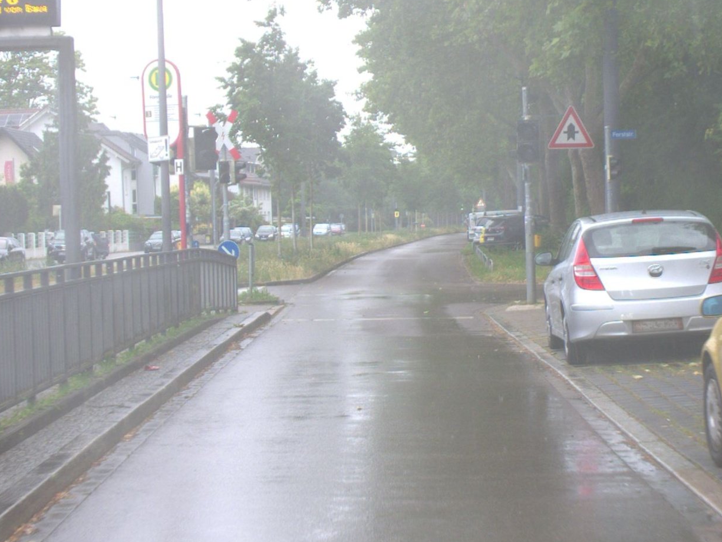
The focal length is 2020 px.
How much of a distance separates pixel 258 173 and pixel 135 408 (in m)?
34.3

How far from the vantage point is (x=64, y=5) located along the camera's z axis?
655 inches

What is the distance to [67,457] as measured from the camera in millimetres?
12341

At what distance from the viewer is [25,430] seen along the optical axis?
12896 mm

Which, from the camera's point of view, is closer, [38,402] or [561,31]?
[38,402]

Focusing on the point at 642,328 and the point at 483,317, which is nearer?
the point at 642,328

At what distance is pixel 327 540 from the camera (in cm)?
979

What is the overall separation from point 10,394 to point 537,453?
22977 mm

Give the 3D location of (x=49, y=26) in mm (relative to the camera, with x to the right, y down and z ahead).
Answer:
(-2577, -2013, 16714)

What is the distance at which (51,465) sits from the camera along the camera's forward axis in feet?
39.3

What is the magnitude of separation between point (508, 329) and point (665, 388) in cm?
1173

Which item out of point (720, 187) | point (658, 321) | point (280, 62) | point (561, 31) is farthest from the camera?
point (720, 187)

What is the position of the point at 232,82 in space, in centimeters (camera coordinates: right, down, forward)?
(-315, -459, 4943)

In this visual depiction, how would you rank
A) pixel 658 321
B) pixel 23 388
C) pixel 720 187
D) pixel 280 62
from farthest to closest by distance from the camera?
pixel 720 187, pixel 280 62, pixel 658 321, pixel 23 388

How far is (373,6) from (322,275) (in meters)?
9.68

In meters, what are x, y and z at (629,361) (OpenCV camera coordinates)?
(2.60, 0.87, 19.55)

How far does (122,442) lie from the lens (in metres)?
13.3

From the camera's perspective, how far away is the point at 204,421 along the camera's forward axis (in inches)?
608

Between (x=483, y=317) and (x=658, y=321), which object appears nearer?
(x=658, y=321)

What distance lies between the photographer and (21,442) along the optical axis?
12.6m

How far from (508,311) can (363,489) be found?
2211 cm

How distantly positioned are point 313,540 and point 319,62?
4703 centimetres

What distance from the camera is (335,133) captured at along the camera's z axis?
2404 inches
